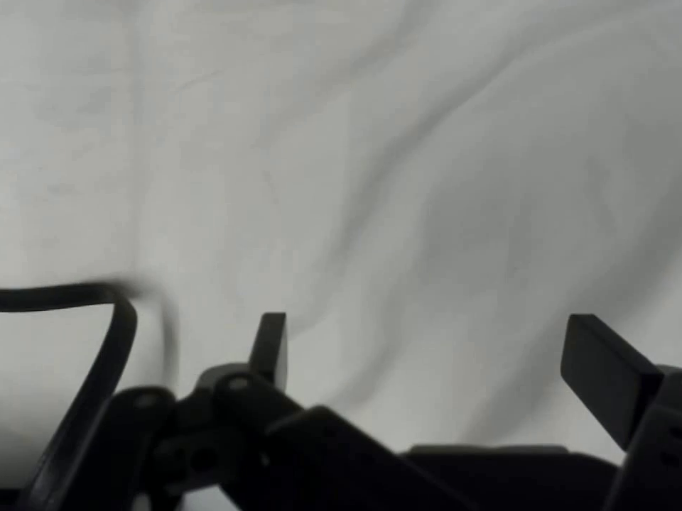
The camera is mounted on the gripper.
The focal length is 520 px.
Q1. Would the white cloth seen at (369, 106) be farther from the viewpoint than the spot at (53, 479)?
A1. yes

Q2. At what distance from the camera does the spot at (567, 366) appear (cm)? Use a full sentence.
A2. The distance between the lens and the spot at (567, 366) is 16.0 cm.

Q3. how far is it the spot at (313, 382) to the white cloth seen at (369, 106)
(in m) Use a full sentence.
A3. The 3D distance between the spot at (313, 382) and the white cloth seen at (369, 106) comes to 0.158 m.

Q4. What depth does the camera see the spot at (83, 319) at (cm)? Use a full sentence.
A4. From where the picture was taken, the spot at (83, 319) is about 31.4 cm away.

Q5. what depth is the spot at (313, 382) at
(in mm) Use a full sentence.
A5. In camera coordinates, the spot at (313, 382) has a depth of 303 mm.

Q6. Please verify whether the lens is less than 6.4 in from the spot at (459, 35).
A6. no

